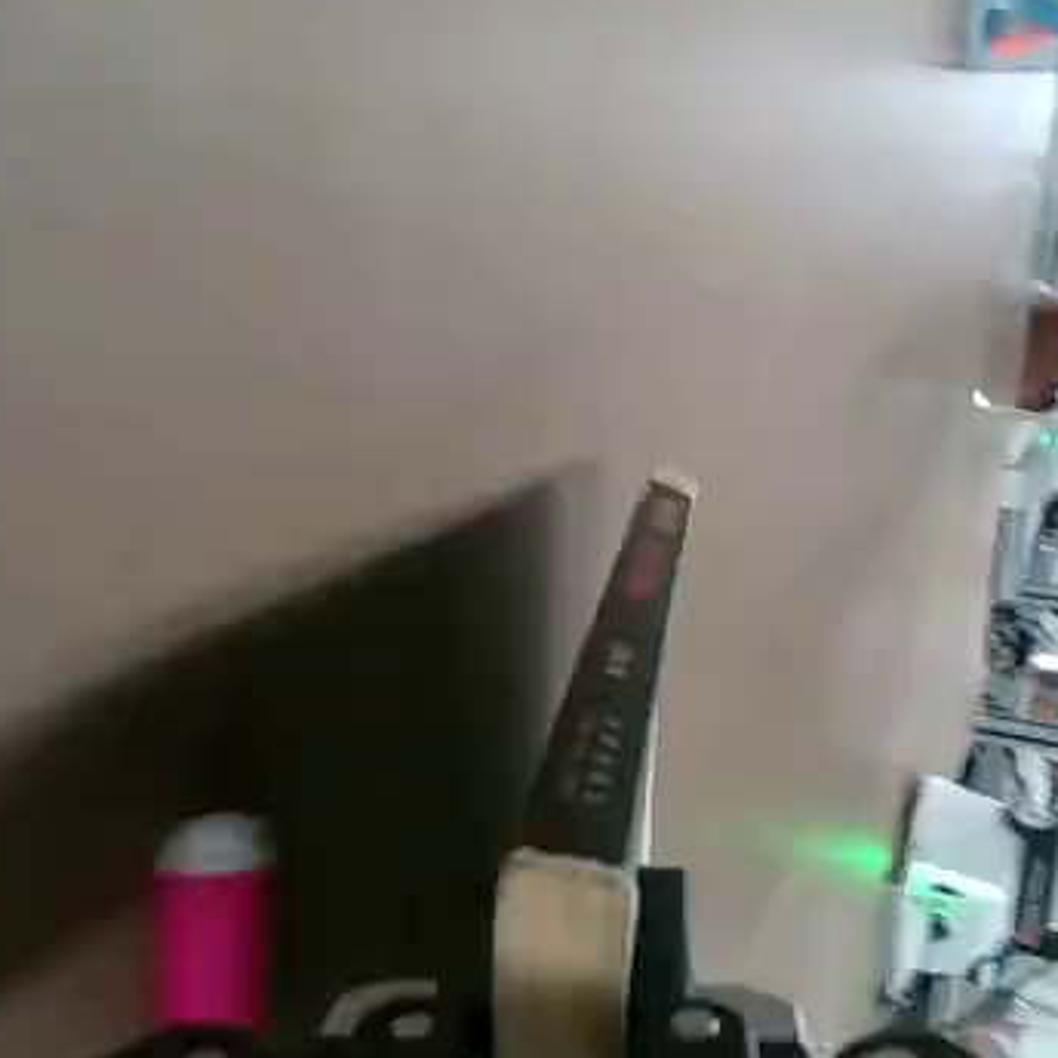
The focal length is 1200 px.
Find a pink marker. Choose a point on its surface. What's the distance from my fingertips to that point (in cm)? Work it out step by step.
Where the fingertips would meet: at (588, 930), depth ≈ 15.6 cm
Pink marker: at (210, 878), depth ≈ 18.9 cm
Ahead = object depth − fingertip depth = 18.9 − 15.6 = 3.3 cm
Right of the fingertips ≈ -6.2 cm
Down from the fingertips ≈ 0.3 cm
Total distance = √(ahead² + right² + down²) = √(3.3² + (-6.2)² + 0.3²) = 7.0 cm
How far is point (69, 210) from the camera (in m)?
0.16
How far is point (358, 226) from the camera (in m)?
0.21
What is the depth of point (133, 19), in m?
0.16
